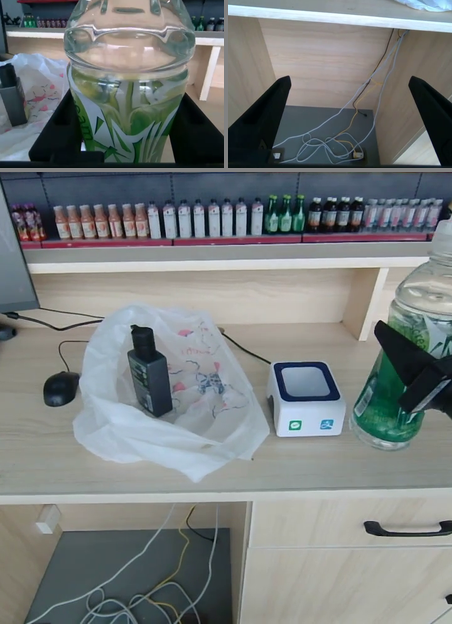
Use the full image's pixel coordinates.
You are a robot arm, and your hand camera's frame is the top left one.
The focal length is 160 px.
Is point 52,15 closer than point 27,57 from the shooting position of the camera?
No

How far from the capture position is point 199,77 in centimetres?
47.0

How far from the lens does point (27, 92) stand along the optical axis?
0.450m

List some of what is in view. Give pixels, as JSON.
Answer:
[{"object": "bottle", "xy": [129, 93]}]

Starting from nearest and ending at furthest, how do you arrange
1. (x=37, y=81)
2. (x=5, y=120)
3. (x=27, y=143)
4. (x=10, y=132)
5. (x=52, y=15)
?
(x=27, y=143) < (x=10, y=132) < (x=5, y=120) < (x=37, y=81) < (x=52, y=15)

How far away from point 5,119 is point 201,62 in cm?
55.7

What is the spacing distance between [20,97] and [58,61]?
14.7 centimetres

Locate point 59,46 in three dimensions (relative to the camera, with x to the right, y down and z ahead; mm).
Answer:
(-220, -159, 658)

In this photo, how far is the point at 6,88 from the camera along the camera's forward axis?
33.5 cm

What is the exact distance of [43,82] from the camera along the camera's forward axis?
46.2 centimetres

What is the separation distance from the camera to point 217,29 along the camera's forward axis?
876 millimetres

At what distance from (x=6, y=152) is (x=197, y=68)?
0.530m

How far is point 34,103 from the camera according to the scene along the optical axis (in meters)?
0.450

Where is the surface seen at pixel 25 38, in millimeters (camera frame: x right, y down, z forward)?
(-380, -201, 686)

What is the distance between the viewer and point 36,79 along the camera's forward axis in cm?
45.2

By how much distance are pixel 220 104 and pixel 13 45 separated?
850mm

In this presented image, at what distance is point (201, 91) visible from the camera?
450mm
